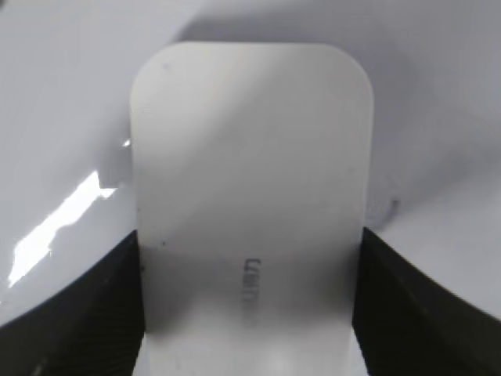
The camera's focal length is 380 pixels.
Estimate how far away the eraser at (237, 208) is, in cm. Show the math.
Physical size: about 6.1 cm
Opposite edges: (137, 208), (364, 208)
Size in the image = 364 - 137 = 227 px
Distance = focal length * physical size / size in the image = 380 * 6.1 / 227 = 10.2 cm
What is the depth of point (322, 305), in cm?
11.0
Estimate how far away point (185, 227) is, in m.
0.105
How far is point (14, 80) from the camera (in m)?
0.134
